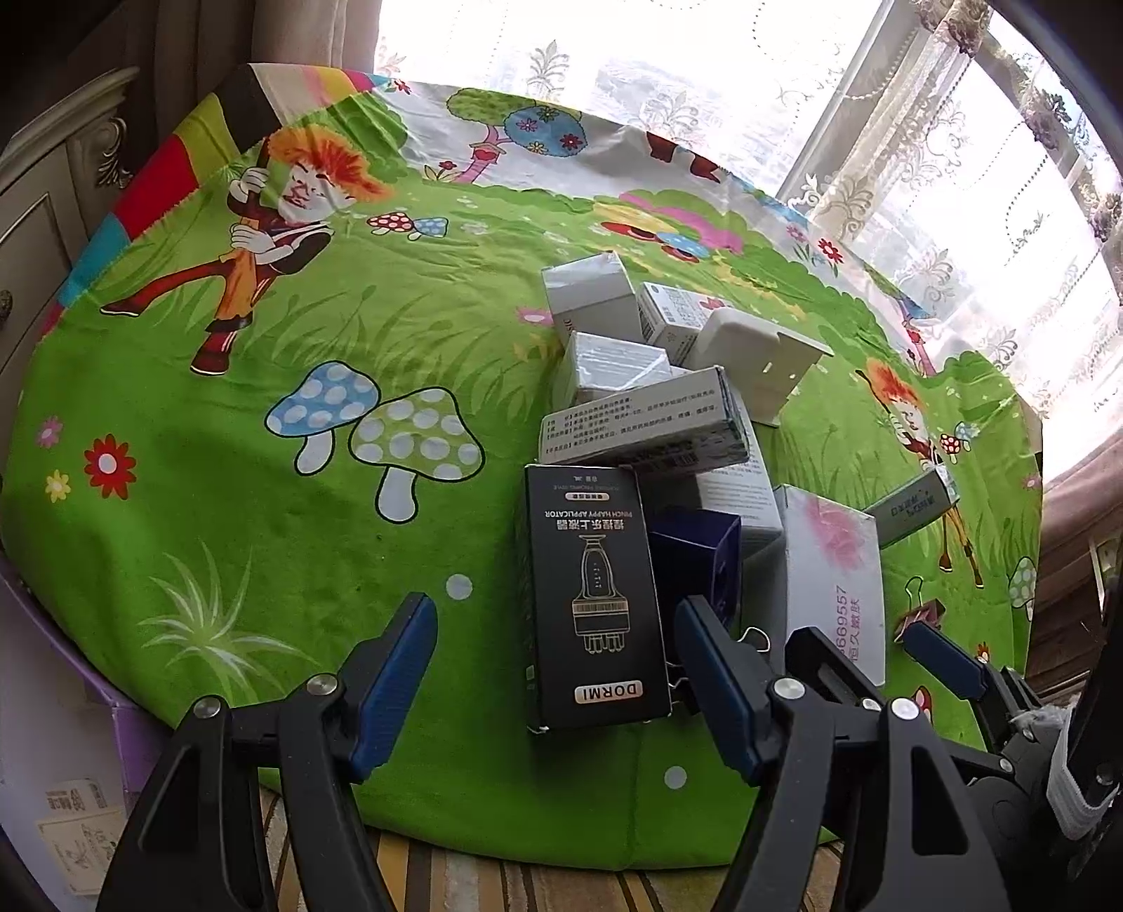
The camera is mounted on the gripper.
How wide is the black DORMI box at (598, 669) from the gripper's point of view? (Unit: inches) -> roughly 1.6 in
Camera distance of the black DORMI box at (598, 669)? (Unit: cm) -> Estimated at 11.3 cm.
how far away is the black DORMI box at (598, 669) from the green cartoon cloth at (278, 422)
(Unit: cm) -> Approximately 16.4 cm.
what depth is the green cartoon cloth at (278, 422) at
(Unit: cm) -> Maybe 16.4 cm.
